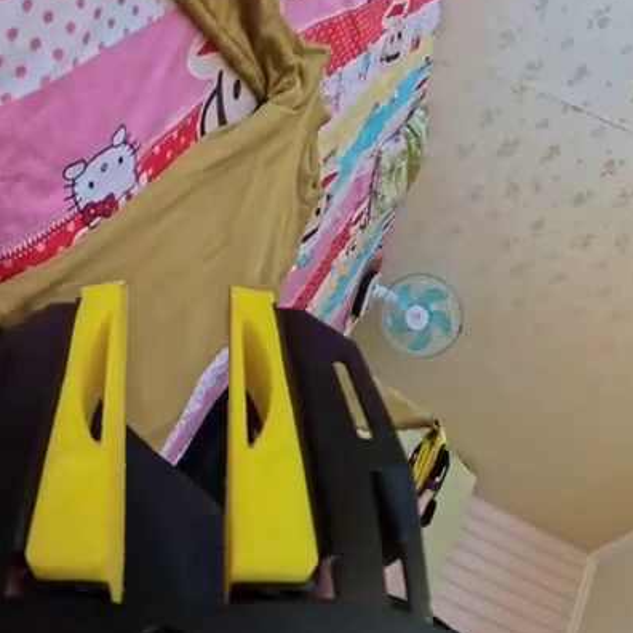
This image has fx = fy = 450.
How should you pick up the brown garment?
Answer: Pinch a fold of the fabric between the gripper fingers and lift it slowly, without catching the bedding underneath.
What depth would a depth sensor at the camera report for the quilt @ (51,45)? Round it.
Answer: 23 cm from the camera.
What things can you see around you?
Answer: I can see a brown garment, colourful bedding with cartoon characters, an electric fan, a patterned wall and yellow gripper fingers.
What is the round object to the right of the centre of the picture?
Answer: An electric fan
